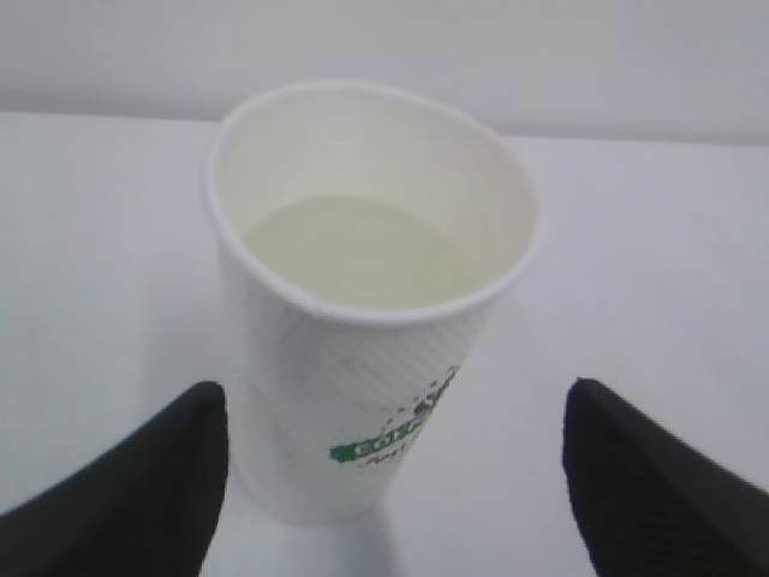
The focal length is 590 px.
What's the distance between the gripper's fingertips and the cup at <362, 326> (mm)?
29 mm
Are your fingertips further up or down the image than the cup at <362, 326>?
down
